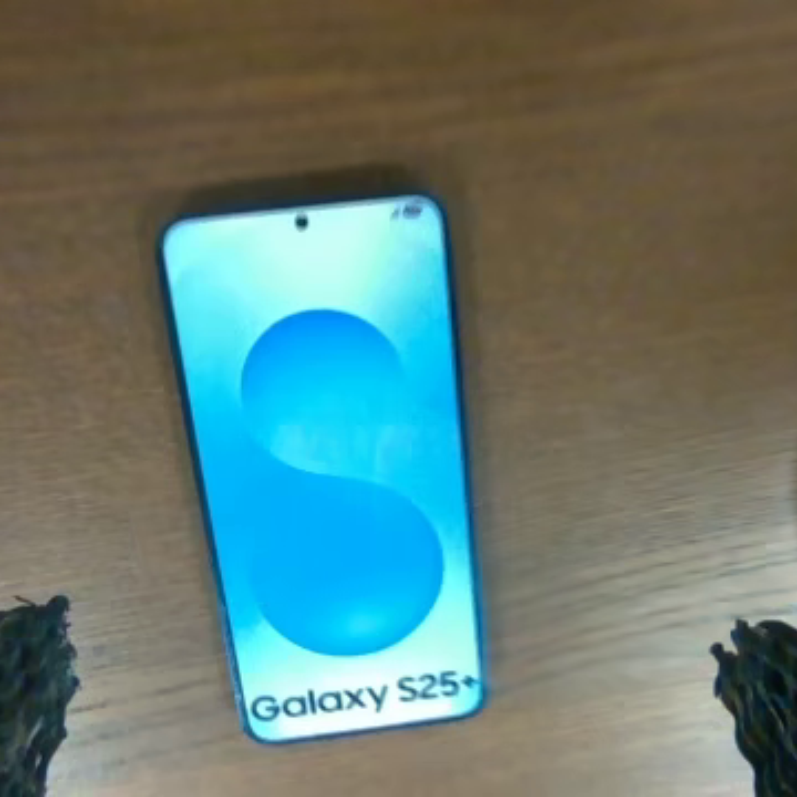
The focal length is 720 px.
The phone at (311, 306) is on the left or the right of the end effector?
Left.
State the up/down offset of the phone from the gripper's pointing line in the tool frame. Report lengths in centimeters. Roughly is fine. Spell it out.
One centimetre up.
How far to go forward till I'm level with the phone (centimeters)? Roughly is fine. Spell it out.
Eleven centimetres.
